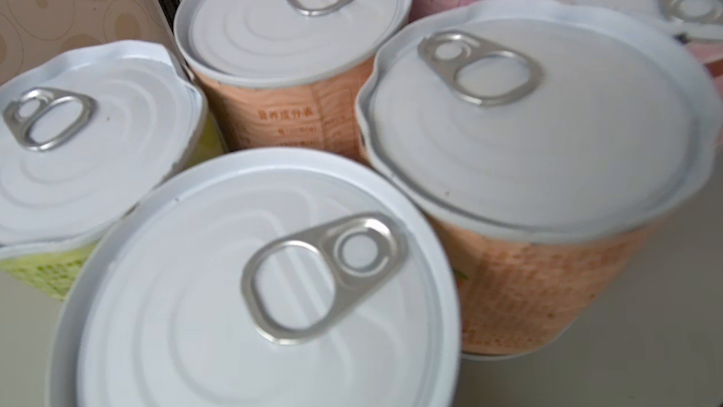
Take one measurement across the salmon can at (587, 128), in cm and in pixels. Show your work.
Real span ≈ 6.8 cm
Opposite edges: (424, 211), (704, 70)
Apparent span = sqrt((704 - 424)^2 + (211 - 70)^2) = 313 px
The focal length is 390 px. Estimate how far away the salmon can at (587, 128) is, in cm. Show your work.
Distance from the camera = focal length * real span / apparent span = 390 * 6.8 / 313 = 8.5 cm
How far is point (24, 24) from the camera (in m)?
0.616
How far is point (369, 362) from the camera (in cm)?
6.4
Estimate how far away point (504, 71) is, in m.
0.095
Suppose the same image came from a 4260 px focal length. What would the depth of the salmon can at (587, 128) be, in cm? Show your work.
Distance from the camera = focal length * real span / apparent span = 4260 * 6.8 / 313 = 92.5 cm
